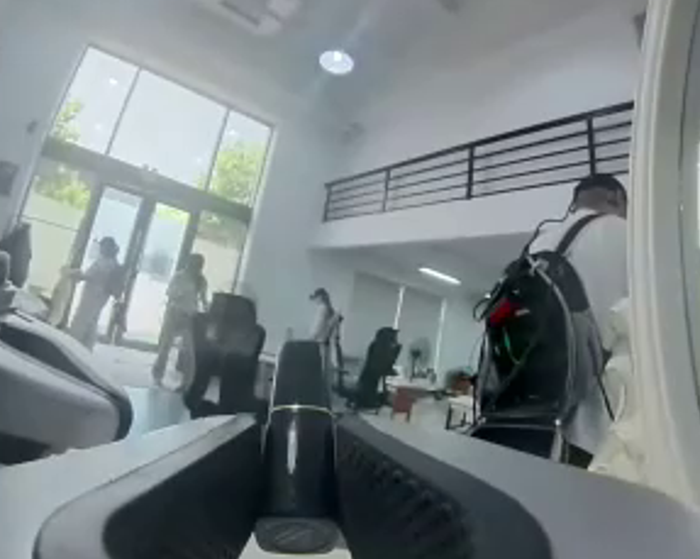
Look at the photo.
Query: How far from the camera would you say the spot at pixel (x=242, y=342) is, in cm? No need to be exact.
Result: 220 cm
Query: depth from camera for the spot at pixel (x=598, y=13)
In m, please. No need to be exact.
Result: 3.37 m
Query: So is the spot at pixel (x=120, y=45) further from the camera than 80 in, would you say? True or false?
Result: True
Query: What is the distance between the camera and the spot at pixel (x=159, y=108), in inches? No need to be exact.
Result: 183 in
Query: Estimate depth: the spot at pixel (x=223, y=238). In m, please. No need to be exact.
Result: 5.43 m
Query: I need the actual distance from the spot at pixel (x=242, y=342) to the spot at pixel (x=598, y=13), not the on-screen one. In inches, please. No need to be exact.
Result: 207 in
